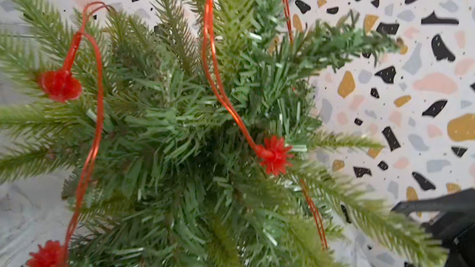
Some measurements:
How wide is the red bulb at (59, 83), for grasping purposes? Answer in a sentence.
The real-world width of the red bulb at (59, 83) is close to 0.015 m.
